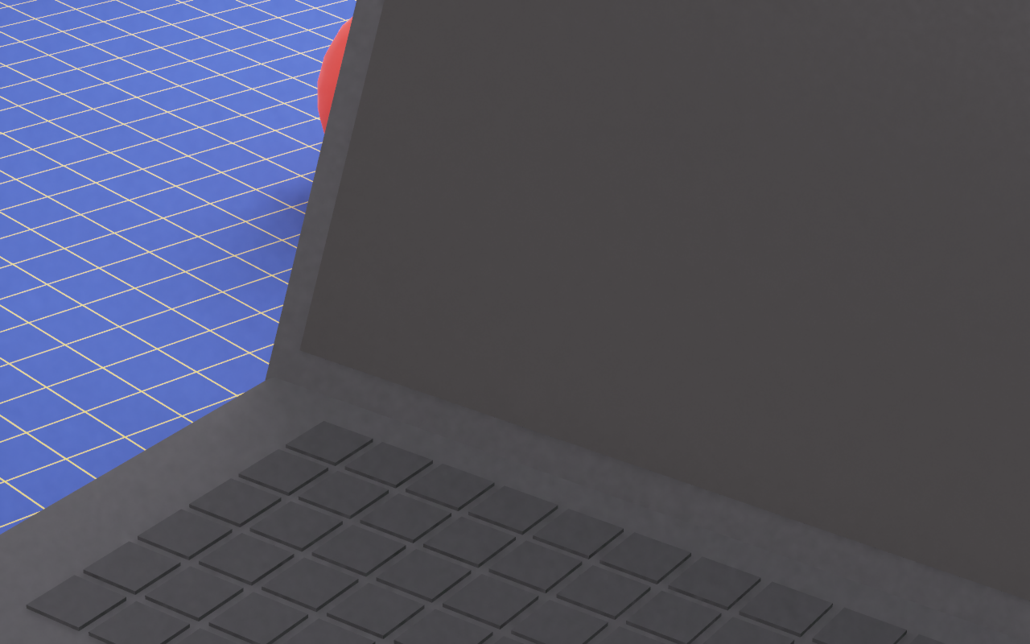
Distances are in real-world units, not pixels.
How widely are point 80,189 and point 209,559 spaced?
26.0 cm

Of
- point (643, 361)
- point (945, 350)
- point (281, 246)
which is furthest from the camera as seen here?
point (281, 246)

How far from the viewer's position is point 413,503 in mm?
616

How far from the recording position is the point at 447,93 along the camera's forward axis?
652mm

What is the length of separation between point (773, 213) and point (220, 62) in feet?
1.237

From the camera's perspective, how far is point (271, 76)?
0.921 meters

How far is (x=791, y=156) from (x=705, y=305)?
42 mm

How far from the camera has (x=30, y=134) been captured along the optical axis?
2.825 ft

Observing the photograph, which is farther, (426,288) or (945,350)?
(426,288)

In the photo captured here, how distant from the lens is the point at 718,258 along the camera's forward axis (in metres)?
0.611

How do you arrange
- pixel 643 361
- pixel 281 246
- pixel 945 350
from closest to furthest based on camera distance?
pixel 945 350
pixel 643 361
pixel 281 246

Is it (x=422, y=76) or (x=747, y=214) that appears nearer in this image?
(x=747, y=214)

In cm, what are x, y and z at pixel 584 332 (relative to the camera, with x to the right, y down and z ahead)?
(1.8, 0.3, 62.9)

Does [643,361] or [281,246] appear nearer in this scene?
[643,361]

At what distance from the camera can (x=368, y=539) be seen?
0.600 metres

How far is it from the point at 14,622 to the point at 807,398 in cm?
19.3

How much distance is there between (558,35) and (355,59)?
0.204 ft

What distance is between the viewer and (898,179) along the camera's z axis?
0.589 m

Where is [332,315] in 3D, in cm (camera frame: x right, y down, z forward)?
(-4.9, -0.2, 66.8)

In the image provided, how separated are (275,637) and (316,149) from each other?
32.4 centimetres

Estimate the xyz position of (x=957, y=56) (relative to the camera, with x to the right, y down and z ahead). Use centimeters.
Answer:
(10.3, -6.2, 58.2)

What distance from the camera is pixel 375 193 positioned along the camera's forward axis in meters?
0.662

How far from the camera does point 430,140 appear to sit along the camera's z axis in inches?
25.74
